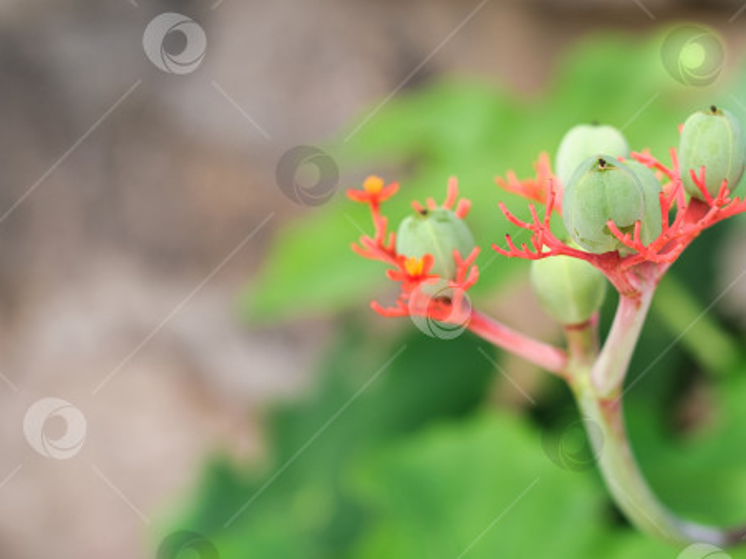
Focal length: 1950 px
So how far away from us is the green seed pod @ (606, 204) in this picture? Round it. Reply in plain English.
Its depth is about 28 cm.
Let me know the depth of the red flower cluster @ (632, 238). Round it. Reply in plain English.
Its depth is about 28 cm.
Less than 20 cm from the camera: is that where the cluster of green seed pods @ (624, 200) is? Reply YES or NO.
NO.
